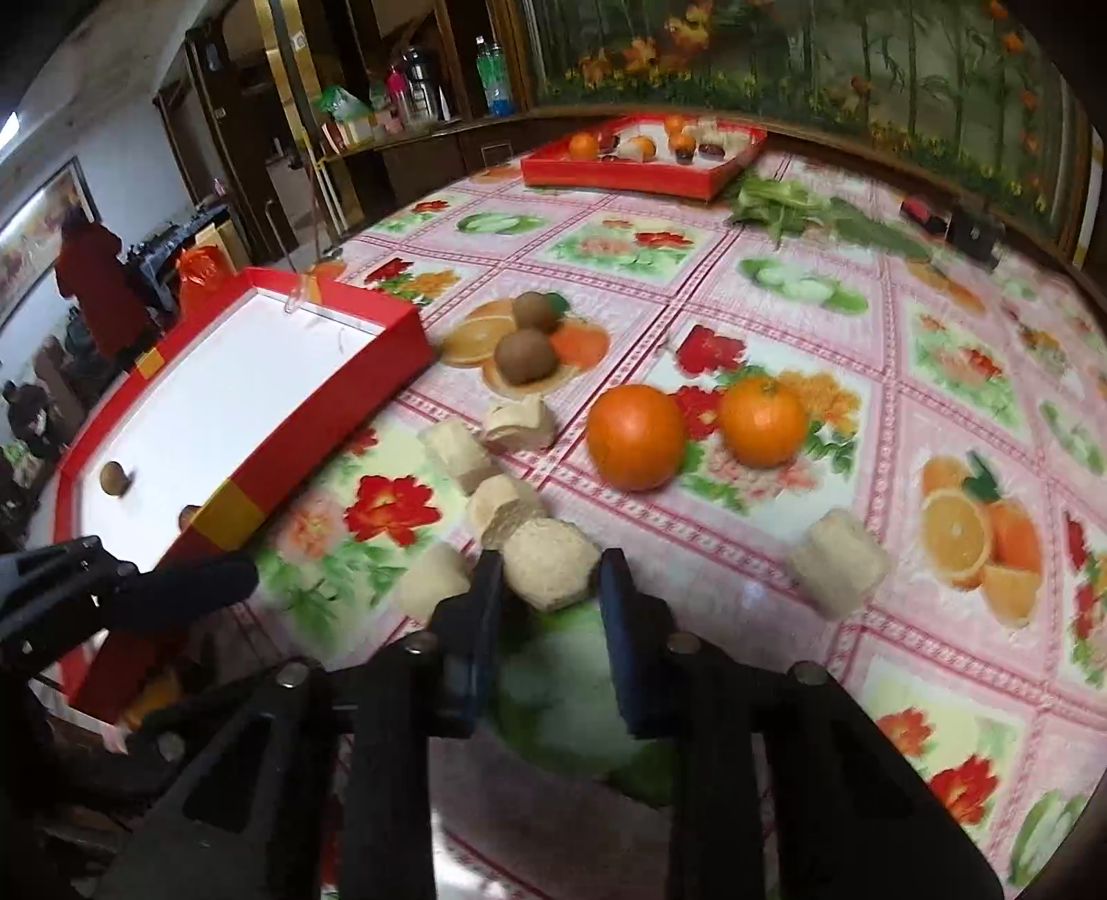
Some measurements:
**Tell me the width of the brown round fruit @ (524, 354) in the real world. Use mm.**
25

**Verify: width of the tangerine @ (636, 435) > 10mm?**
Yes.

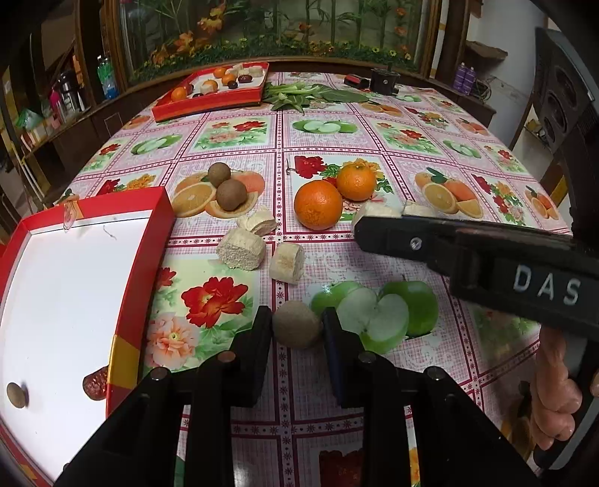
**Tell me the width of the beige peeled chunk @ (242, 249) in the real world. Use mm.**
27

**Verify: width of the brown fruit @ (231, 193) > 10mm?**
Yes.

